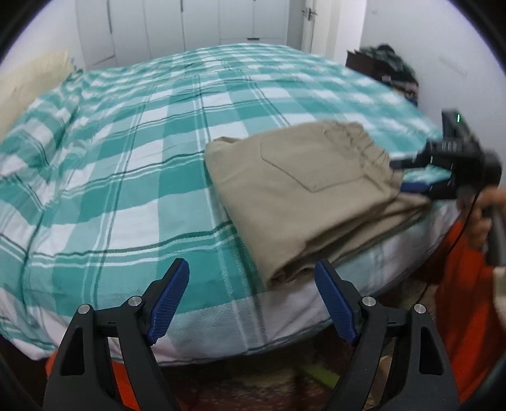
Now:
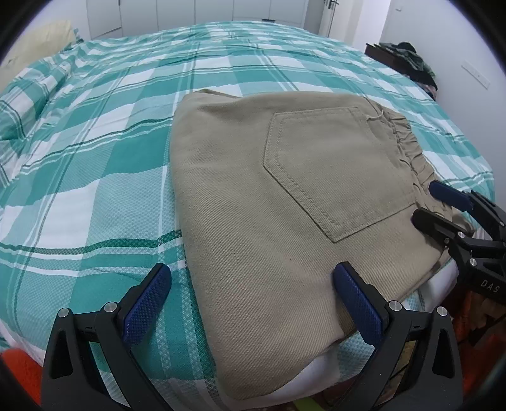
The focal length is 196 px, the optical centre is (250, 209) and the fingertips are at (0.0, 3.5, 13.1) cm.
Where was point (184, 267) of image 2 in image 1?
[233, 239]
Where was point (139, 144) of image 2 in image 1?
[180, 173]
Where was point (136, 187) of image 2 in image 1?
[189, 202]
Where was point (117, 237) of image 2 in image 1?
[184, 232]
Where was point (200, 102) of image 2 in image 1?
[221, 147]
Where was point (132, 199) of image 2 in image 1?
[188, 209]
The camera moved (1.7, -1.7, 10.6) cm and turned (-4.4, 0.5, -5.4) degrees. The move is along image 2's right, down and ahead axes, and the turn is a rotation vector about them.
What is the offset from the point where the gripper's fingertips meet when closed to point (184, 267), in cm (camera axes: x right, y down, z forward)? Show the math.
Same point in image 1: (233, 239)
Lens distortion: too large to triangulate
Depth by eye ~ 11.1 cm
Right of the camera ~ -4.0 cm
Down from the camera ~ 3.6 cm
From the fingertips = (right, down, depth) - fingertips = (-4.0, 3.6, 11.1) - (0.0, 3.5, 13.1) = (-4.0, 0.1, -2.0) cm
Would closing now pinch that exact spot? maybe
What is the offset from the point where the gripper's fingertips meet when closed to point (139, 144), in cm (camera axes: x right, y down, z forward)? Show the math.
Same point in image 1: (180, 173)
Lens distortion: too large to triangulate
Depth by eye ~ 18.6 cm
Right of the camera ~ -12.5 cm
Down from the camera ~ -7.4 cm
From the fingertips = (right, down, depth) - fingertips = (-12.5, -7.4, 18.6) - (0.0, 3.5, 13.1) = (-12.5, -10.9, 5.5) cm
Would closing now pinch that exact spot? no
